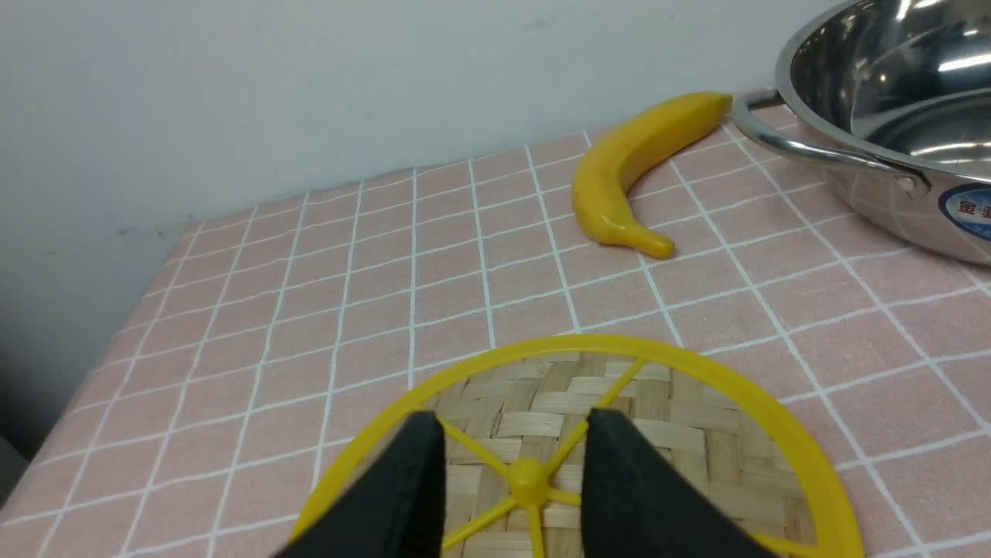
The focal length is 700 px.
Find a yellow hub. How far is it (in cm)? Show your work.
Location: (528, 475)
Edge pixels: (526, 457), (530, 506)
Apparent span = √((530 - 526)² + (506 - 457)²) = 49 px
Physical span ≈ 1.8 cm
Depth = focal length × physical span / apparent span = 700 × 1.8 / 49 = 25.7 cm
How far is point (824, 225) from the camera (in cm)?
38.0
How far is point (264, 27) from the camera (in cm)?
46.9
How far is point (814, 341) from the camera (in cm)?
31.6
